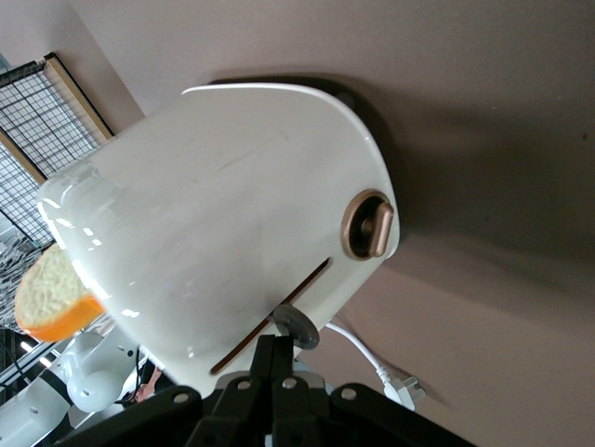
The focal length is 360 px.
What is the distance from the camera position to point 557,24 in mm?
119

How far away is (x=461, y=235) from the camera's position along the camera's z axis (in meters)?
0.212

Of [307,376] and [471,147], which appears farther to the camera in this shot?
[471,147]

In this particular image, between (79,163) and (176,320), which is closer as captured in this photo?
(176,320)

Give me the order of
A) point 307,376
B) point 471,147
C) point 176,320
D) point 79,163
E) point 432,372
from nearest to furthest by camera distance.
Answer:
point 307,376 < point 176,320 < point 471,147 < point 79,163 < point 432,372

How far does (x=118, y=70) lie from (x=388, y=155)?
401mm

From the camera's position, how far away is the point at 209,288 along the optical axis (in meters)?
0.147

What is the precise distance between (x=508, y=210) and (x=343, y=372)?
506mm

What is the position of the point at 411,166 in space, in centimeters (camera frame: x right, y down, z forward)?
(6.3, -3.3, 20.5)

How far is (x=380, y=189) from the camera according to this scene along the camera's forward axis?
195 millimetres

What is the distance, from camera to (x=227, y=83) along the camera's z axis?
0.944ft

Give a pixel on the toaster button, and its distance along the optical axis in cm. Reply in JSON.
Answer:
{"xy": [295, 328], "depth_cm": 15.1}

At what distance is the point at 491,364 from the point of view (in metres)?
0.276

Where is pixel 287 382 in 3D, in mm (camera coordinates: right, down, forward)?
(-4, 48, 110)

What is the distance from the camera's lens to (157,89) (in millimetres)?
399

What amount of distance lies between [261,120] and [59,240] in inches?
4.54

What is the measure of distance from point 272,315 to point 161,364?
0.169ft

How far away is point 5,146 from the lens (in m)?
0.612
